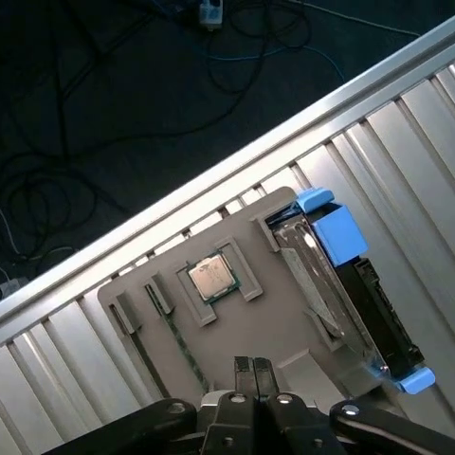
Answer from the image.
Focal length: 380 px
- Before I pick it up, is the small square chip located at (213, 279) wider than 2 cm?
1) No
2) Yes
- 2)
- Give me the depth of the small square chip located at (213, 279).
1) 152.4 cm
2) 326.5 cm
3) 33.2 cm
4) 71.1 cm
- 3)
